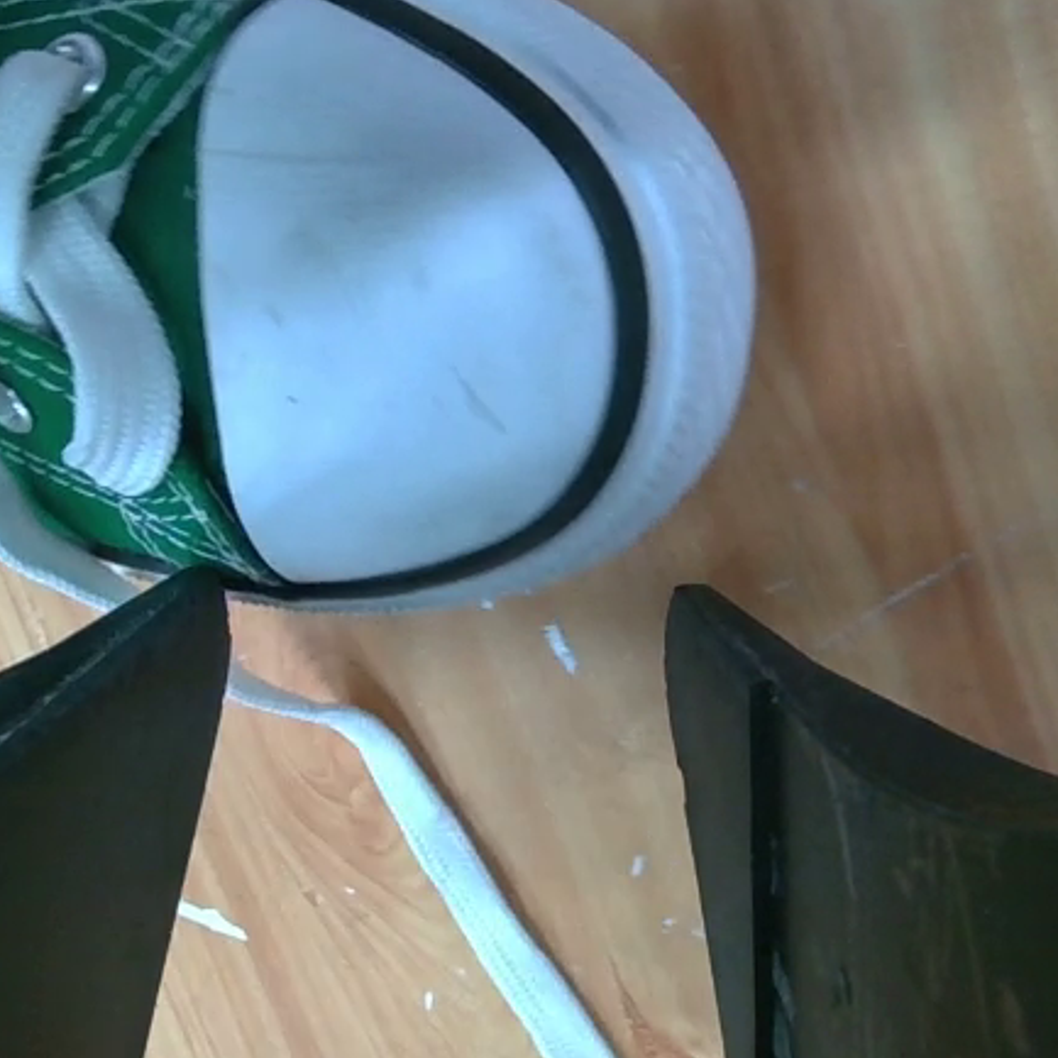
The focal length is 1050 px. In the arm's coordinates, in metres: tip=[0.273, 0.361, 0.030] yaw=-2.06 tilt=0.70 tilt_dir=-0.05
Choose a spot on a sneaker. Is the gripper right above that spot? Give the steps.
Sneaker: pixel (240, 277)
Where the gripper would land: (443, 594)
Error right in the image ≈ -0.010 m
Error up in the image ≈ 0.047 m
Image right, in the arm's axes = (cos(yaw), sin(yaw)) = (cos(-2.06), sin(-2.06)) = (-0.470, -0.883)
Image up, in the arm's axes = (-sin(yaw), cos(yaw)) = (0.883, -0.470)
Move = error right × image right + error up × image up = -0.010 × (-0.470, -0.883) + 0.047 × (0.883, -0.470) = (0.046, -0.013) m
Goal = tip + move = (0.273, 0.361) + (0.046, -0.013) = (0.319, 0.348) m
Distance to move = √(0.046² + (-0.013)²) = 0.048 m
Lined up (within 0.02 m)? 0.048 ≥ 0.02, so no
